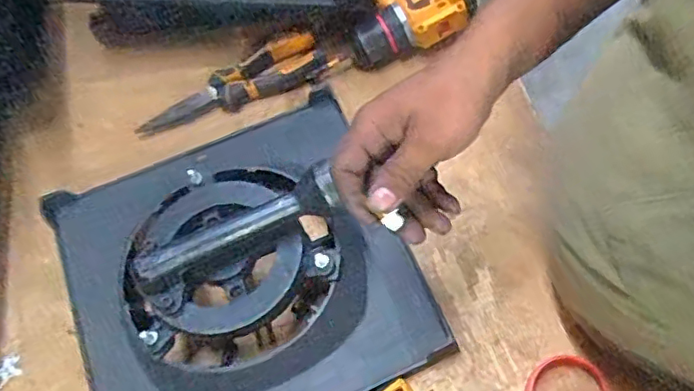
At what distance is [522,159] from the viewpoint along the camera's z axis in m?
0.562

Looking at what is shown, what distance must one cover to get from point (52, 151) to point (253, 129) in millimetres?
216

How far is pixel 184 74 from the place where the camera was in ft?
2.311

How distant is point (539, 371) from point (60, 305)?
17.51 inches

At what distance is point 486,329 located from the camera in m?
0.494

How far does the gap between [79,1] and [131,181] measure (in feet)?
0.694

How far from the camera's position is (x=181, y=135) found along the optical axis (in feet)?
2.165

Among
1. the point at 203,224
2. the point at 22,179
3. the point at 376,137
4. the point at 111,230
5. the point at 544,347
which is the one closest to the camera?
the point at 376,137

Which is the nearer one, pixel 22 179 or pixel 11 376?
pixel 11 376

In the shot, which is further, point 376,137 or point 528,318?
point 528,318

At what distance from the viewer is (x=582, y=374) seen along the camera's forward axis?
45.4 cm

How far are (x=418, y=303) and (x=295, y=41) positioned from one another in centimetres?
32.8

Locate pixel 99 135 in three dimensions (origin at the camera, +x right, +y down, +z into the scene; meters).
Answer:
(-0.259, -0.062, 0.677)

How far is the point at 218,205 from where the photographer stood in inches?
20.74

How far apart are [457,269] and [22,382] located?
1.308ft

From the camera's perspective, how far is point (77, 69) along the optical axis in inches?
26.90

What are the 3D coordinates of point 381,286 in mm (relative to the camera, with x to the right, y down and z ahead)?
(33, 82, 509)

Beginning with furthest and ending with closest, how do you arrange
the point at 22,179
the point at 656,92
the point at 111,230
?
the point at 22,179, the point at 111,230, the point at 656,92

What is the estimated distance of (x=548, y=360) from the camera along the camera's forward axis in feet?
1.528

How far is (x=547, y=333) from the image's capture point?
0.476m

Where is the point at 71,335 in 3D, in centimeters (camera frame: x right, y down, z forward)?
(-24.7, 13.1, 56.8)

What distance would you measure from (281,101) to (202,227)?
193 mm

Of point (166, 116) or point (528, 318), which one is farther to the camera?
point (166, 116)
